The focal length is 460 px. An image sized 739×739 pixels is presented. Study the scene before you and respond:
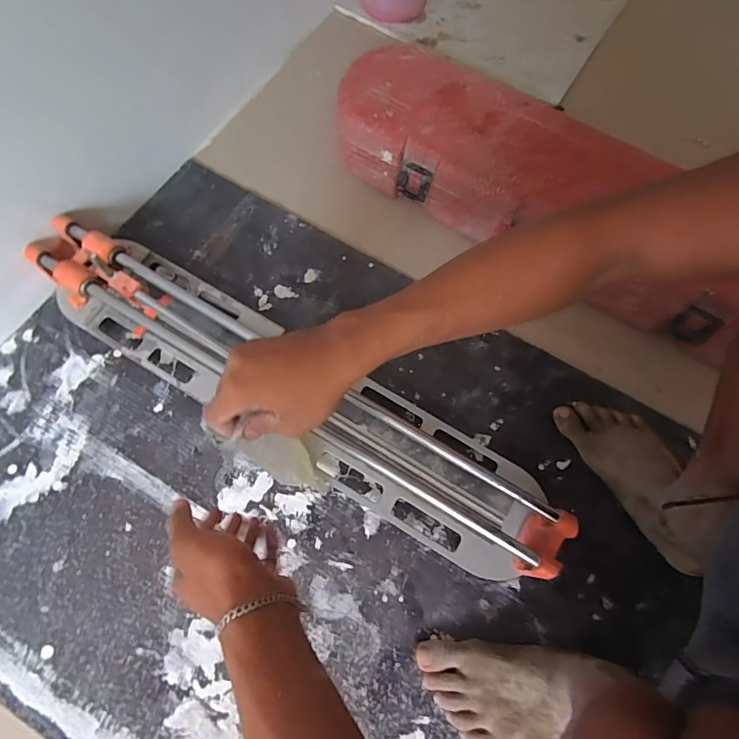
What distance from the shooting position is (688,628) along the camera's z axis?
555 millimetres

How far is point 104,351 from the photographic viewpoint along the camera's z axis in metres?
0.66

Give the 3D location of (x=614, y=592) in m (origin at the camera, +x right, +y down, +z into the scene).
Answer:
(0.309, 0.281, 0.576)

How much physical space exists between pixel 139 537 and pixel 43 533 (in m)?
0.12

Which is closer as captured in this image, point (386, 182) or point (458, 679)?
point (458, 679)

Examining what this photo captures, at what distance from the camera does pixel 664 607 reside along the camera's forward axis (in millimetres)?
567

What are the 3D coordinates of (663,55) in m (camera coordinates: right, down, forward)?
(0.886, -0.947, 1.379)

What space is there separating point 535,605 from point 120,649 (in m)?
0.50

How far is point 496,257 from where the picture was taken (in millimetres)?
372

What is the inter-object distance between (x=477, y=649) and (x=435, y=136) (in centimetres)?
67.8

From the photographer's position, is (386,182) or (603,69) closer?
(386,182)

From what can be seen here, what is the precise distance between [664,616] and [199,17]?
1.27 metres

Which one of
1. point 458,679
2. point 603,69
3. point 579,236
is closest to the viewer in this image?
point 579,236

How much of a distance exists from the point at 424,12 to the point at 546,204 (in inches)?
22.90

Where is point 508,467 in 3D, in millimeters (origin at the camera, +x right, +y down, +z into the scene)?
(185, 130, 608)

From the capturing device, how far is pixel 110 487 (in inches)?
23.40

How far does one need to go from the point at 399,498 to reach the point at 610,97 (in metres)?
1.60

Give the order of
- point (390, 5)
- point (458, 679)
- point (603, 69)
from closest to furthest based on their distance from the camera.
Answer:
1. point (458, 679)
2. point (390, 5)
3. point (603, 69)

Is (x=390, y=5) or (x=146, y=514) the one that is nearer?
(x=146, y=514)

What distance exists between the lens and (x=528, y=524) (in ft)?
1.89

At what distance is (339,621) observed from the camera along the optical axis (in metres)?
0.56

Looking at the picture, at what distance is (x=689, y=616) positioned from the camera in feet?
1.84

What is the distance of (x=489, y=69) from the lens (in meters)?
0.91
